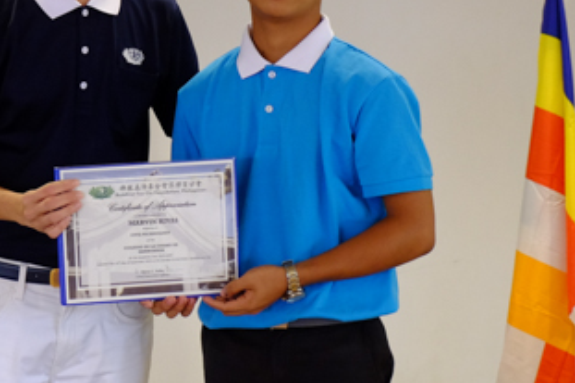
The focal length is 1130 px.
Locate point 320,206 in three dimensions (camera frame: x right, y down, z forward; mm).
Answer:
(58, 26, 2029)

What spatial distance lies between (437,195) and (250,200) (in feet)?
7.85

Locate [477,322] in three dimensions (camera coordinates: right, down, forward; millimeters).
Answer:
(724, 501, 4407)

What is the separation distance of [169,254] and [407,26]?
99.0 inches

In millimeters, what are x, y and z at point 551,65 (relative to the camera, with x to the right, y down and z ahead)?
(818, -392, 3580)

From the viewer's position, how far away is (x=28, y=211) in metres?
1.97

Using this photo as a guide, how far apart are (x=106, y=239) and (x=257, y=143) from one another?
322 millimetres

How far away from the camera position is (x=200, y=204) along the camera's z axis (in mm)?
1976

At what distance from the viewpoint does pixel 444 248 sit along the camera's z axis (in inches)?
172

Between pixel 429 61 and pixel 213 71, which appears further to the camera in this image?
pixel 429 61

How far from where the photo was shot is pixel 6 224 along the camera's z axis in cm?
220

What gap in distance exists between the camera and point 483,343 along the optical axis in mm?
4415

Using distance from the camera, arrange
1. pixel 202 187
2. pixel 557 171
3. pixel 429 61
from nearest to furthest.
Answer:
pixel 202 187, pixel 557 171, pixel 429 61

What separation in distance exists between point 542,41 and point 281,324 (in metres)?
1.91

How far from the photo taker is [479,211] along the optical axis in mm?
4394

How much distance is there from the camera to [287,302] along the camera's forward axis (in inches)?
79.1

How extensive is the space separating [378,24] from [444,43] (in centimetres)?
26

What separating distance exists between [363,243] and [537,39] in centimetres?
266

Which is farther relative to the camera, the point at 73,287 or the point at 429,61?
the point at 429,61

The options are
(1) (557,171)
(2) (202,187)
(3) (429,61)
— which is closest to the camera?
(2) (202,187)

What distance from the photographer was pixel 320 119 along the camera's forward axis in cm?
201

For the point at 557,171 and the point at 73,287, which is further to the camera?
the point at 557,171

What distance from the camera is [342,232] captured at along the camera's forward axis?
205cm
